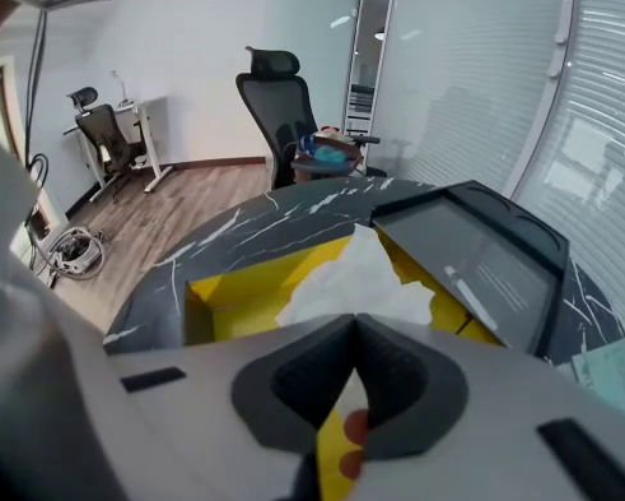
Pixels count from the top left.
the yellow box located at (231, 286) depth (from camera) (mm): 183
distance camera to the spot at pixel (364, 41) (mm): 1244
